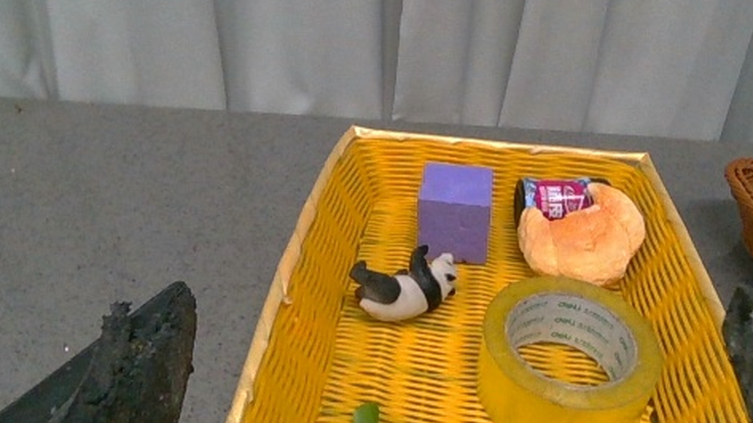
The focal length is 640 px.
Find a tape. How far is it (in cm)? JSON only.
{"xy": [567, 422], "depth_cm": 35.4}
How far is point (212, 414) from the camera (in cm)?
39.7
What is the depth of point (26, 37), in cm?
71.8
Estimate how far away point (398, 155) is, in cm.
59.0
